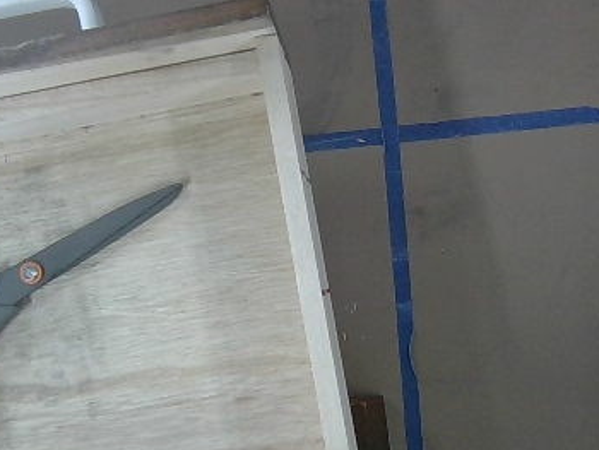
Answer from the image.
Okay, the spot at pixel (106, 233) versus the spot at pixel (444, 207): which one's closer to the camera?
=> the spot at pixel (106, 233)
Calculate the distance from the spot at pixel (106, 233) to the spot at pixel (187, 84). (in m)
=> about 0.081m
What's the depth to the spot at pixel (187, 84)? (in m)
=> about 0.347m
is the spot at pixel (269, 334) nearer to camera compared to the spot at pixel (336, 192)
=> yes
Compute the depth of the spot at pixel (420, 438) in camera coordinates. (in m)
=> about 0.482m
